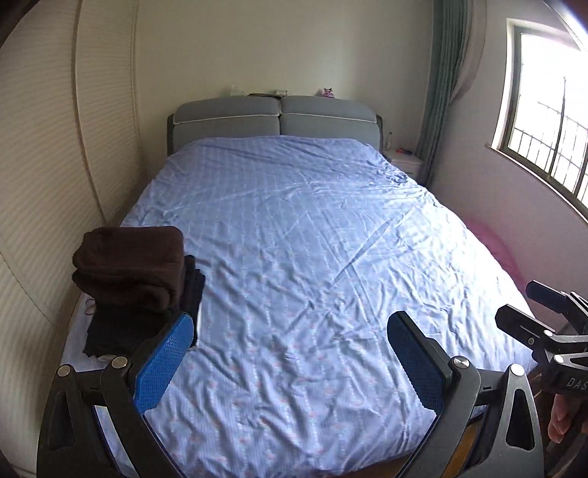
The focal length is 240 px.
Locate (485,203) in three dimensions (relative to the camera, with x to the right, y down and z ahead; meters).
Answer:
(1.674, -0.323, 1.508)

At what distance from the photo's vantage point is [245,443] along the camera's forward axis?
303 millimetres

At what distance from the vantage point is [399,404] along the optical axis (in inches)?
15.05

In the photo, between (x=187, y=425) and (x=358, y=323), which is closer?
(x=187, y=425)

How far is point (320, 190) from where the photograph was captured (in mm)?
1118

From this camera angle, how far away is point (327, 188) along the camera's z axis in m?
1.149

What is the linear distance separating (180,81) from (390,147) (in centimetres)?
232.9

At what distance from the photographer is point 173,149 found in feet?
5.757

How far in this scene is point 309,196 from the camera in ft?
3.457

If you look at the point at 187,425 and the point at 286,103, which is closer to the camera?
the point at 187,425

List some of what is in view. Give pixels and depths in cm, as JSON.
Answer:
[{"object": "grey headboard", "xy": [278, 119], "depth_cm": 180.8}]

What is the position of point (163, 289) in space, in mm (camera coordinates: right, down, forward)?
(-274, 104, 429)

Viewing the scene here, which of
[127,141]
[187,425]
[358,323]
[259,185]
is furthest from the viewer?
[127,141]

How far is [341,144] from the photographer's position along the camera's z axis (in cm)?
170.0

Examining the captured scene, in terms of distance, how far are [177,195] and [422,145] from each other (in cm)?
243.6

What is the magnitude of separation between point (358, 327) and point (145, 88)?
102.74 inches

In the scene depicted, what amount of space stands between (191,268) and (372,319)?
0.478 metres

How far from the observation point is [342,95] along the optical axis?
197.8cm
